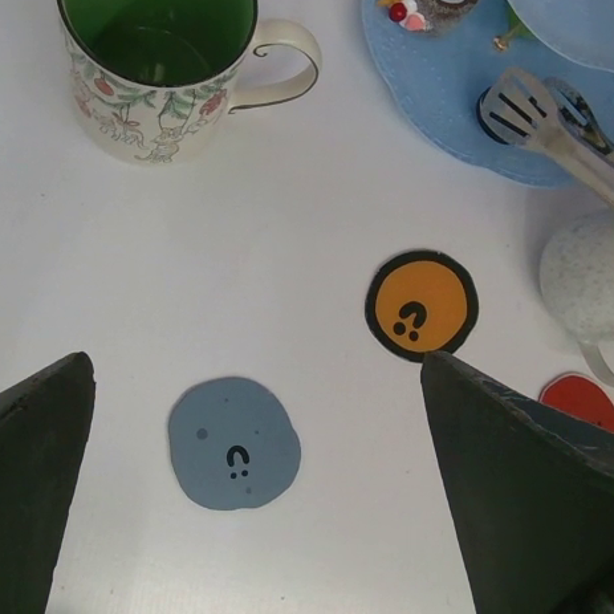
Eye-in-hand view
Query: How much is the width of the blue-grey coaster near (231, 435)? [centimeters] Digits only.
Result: 8.4
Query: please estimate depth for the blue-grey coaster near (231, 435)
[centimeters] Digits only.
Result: 36.9
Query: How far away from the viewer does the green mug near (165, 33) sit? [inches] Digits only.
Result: 15.1
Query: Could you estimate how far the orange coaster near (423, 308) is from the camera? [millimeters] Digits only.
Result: 416
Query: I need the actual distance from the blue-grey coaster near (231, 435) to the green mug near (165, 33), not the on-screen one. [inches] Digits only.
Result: 10.7
